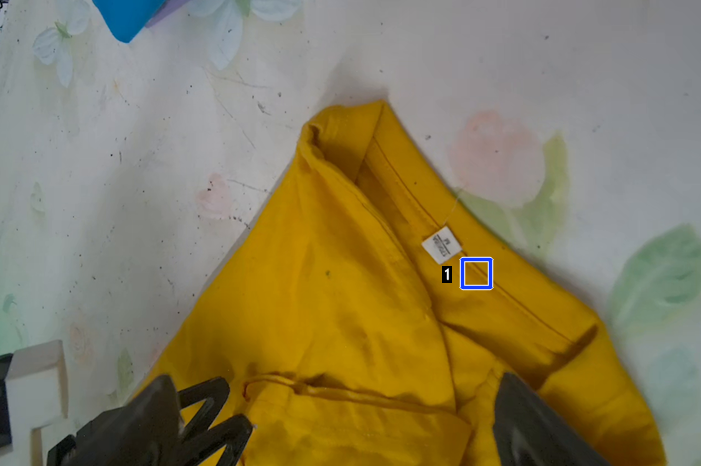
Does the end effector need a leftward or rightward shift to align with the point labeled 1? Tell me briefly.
Right, judging by the image.
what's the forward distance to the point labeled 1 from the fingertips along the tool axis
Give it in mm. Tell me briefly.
87 millimeters forward.
